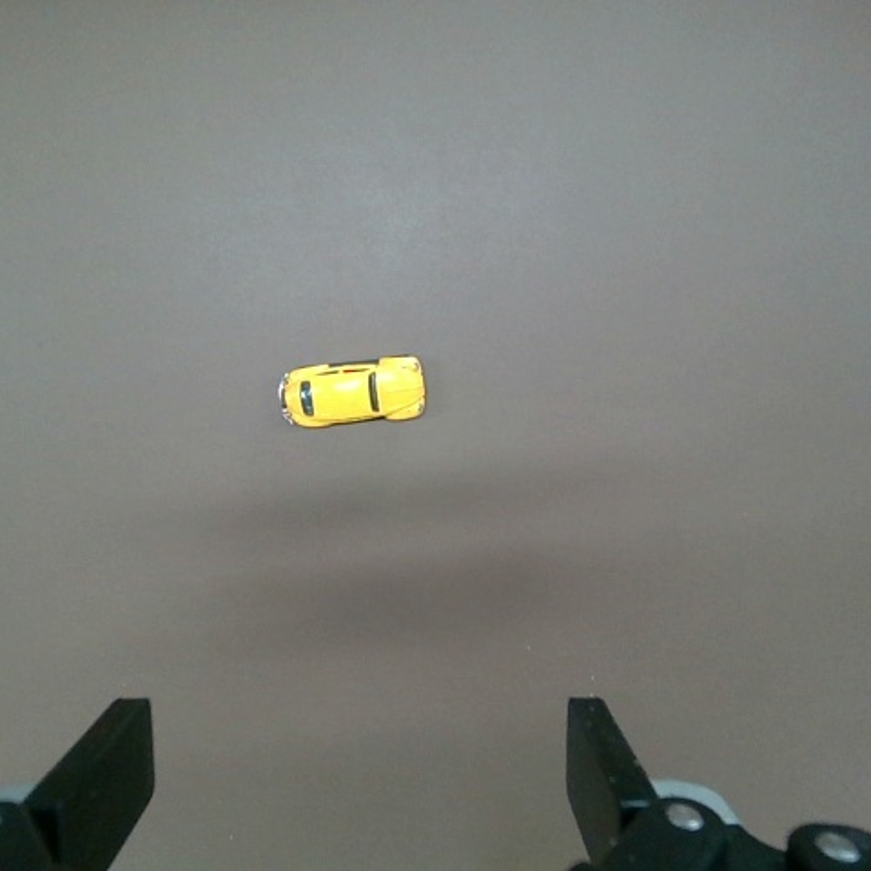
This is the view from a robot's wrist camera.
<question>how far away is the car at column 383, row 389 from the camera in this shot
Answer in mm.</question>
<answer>523</answer>
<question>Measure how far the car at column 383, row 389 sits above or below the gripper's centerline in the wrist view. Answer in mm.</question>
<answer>up by 71</answer>
